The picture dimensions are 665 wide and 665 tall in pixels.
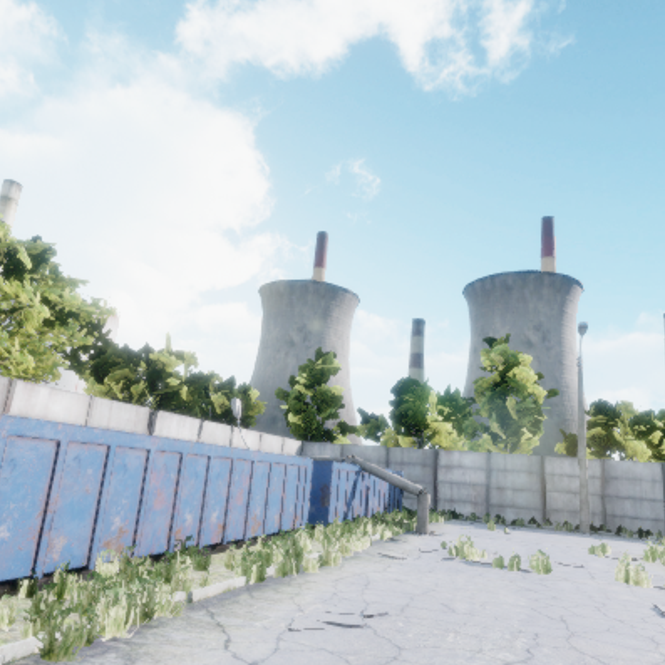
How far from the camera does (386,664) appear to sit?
560 cm

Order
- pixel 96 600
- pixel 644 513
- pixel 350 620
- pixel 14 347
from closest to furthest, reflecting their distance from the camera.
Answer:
pixel 96 600 → pixel 350 620 → pixel 14 347 → pixel 644 513

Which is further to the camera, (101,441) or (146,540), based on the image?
(146,540)

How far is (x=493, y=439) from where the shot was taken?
3134 centimetres

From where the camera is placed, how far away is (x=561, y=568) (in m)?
13.6

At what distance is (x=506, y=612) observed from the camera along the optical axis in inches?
329

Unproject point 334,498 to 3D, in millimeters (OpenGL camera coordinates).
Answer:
(70, -5676, -18199)

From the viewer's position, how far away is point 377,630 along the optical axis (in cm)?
681

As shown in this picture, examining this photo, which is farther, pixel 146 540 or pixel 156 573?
pixel 146 540

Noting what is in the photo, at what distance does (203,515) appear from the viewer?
11001 mm

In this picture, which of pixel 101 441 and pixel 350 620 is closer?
pixel 350 620

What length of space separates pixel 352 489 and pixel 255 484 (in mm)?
7880

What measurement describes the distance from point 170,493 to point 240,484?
2683 millimetres

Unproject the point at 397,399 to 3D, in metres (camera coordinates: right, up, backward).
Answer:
(4.52, -4.65, -36.73)

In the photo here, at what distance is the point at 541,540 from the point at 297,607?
54.1 feet

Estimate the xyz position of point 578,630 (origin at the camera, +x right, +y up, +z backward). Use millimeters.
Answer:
(3534, -4282, -7557)

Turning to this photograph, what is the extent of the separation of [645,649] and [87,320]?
19.2m

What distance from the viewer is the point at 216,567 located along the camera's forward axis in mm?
10271

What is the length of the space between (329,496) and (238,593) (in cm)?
976

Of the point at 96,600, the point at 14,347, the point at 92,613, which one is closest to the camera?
the point at 92,613

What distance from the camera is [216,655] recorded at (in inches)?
216

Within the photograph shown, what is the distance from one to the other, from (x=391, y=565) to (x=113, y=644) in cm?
765

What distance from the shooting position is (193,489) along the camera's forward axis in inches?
424
